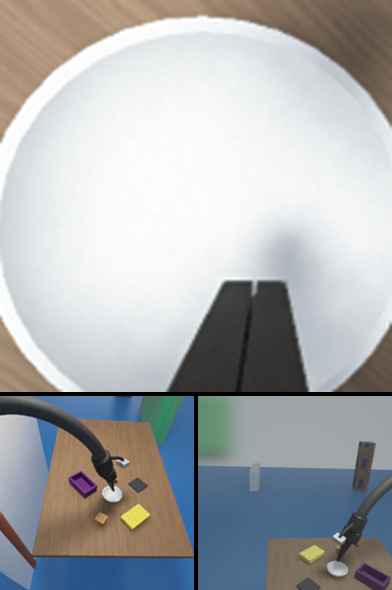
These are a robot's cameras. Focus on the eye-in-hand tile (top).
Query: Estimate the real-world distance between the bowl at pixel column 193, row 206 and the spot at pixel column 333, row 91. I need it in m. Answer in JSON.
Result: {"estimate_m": 0.049}
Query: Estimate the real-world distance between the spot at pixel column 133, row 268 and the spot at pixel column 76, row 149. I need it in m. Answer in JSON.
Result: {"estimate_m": 0.035}
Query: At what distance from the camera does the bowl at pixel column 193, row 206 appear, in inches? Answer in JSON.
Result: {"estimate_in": 7.5}
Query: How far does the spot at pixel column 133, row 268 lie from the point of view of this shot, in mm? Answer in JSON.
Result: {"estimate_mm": 194}
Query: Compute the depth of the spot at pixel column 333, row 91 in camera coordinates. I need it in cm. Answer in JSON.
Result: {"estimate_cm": 16.6}
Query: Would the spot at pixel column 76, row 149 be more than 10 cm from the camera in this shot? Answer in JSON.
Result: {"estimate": true}
